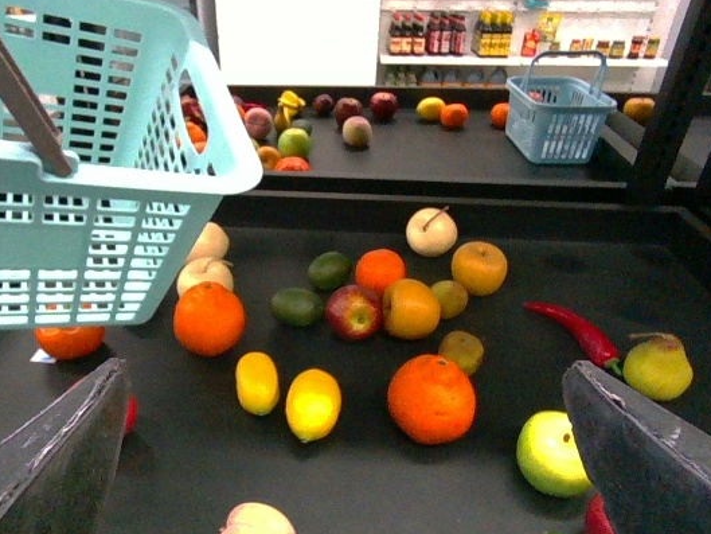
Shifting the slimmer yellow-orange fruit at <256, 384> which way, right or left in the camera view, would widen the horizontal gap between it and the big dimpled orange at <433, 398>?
Left.
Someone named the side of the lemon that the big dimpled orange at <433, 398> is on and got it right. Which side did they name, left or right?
Right.
